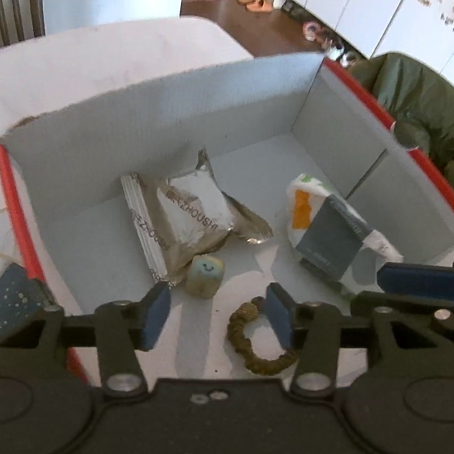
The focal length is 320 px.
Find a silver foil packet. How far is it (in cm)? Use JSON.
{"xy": [182, 215], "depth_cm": 23.7}
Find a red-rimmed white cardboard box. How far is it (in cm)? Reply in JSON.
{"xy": [270, 120], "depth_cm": 31.1}
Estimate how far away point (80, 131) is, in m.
0.191
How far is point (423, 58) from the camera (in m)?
1.343
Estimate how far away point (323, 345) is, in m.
0.075
